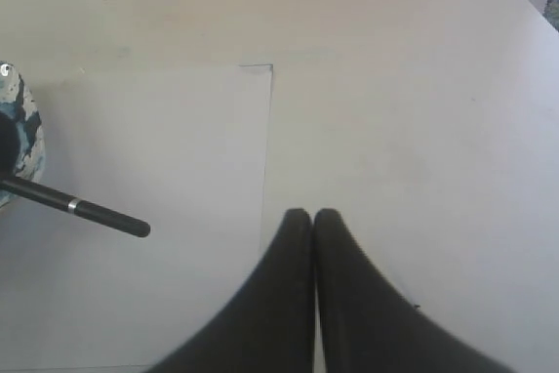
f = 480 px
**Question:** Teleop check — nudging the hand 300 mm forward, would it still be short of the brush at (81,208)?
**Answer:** Nope

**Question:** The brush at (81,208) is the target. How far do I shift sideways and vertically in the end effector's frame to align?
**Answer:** 126 mm left, 70 mm down

